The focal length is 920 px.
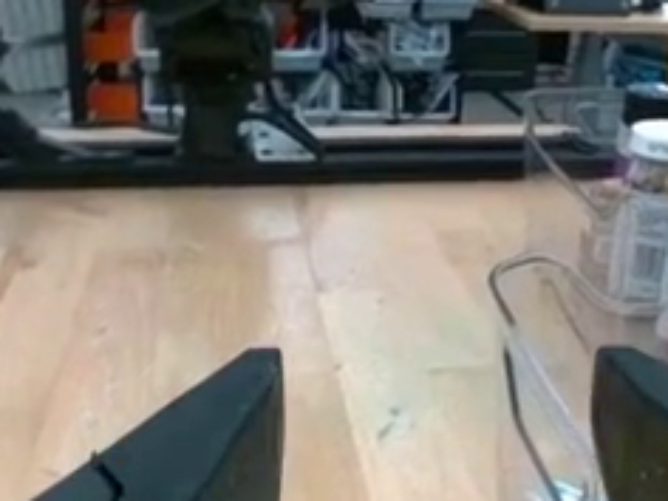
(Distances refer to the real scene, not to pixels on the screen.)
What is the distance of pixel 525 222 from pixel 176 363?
0.817 ft

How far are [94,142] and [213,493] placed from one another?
23.51 inches

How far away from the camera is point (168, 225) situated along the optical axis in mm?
543

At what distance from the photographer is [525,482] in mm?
347

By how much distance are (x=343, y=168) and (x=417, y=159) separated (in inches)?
2.07

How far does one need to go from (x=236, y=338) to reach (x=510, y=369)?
0.128 metres

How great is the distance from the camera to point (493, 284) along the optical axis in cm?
48.0

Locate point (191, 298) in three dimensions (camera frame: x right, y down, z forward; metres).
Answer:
(-0.073, 0.024, 0.468)

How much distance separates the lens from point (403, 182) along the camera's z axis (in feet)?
2.023

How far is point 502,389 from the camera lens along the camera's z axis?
403mm

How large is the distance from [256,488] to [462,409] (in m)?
0.310

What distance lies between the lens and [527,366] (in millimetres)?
419

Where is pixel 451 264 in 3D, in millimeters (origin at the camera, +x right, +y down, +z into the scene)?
(65, 7, 508)

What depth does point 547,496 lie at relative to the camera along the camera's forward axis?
13.35 inches

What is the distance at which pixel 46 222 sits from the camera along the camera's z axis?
1.778 feet

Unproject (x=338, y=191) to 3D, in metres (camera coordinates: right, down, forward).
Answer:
(0.003, -0.039, 0.597)

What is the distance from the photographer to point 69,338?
429mm

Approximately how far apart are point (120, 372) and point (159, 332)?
35 mm
